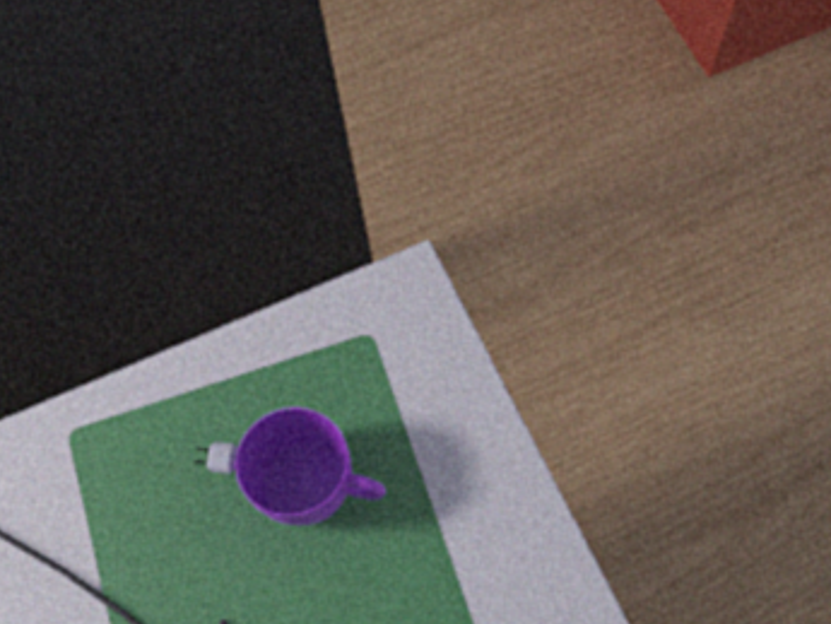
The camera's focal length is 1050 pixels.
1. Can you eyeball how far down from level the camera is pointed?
66°
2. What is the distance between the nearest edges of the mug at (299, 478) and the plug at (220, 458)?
24 mm
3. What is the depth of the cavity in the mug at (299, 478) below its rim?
78 mm
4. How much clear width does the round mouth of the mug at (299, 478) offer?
97 mm
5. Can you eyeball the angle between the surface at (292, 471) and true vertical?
90°
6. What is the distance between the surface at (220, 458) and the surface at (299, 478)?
77 mm
